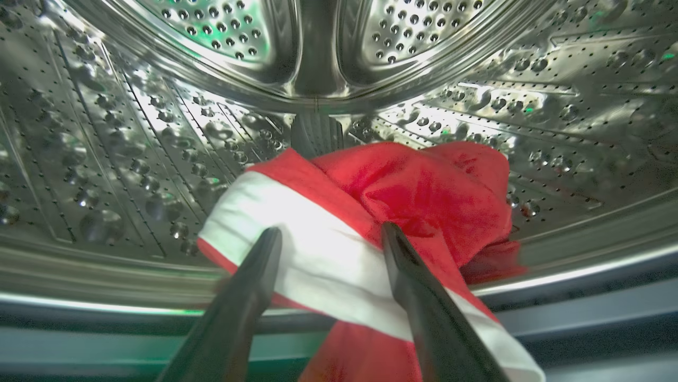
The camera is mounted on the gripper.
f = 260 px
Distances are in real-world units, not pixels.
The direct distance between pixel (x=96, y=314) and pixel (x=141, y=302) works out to 17 mm.
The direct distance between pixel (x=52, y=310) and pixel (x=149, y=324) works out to 38 mm.
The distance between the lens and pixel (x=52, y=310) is 98 mm.
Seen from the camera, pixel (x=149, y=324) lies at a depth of 108 mm.
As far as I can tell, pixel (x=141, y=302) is 113 mm from the camera.
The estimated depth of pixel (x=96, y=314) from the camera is 105 mm.
